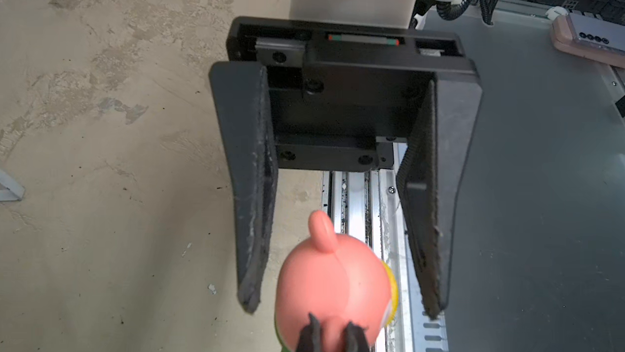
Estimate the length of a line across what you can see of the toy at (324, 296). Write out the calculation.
True size ~ 3.7 cm
Edge pixels: (280, 271), (381, 329)
Apparent size = sqrt((381 - 280)**2 + (329 - 271)**2) = 116 px
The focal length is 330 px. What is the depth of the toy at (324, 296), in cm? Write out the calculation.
Depth = focal length * true size / apparent size = 330 * 3.7 / 116 = 10.5 cm
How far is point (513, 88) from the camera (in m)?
0.578
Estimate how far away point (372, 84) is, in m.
0.135
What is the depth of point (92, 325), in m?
0.311
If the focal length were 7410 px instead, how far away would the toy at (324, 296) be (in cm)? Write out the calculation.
Depth = focal length * true size / apparent size = 7410 * 3.7 / 116 = 236.4 cm
